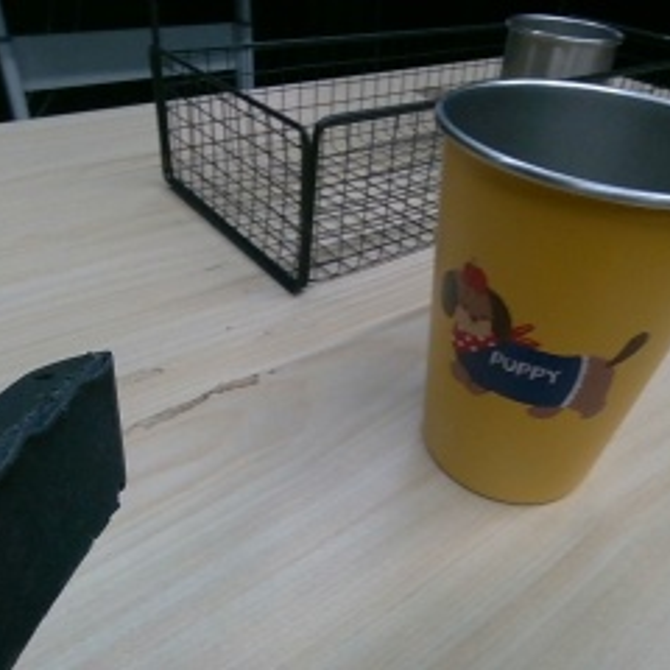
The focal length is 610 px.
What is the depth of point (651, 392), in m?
0.241
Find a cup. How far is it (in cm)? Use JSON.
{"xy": [607, 188], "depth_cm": 11.8}
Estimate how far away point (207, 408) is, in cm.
21.7
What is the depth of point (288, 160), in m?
0.412
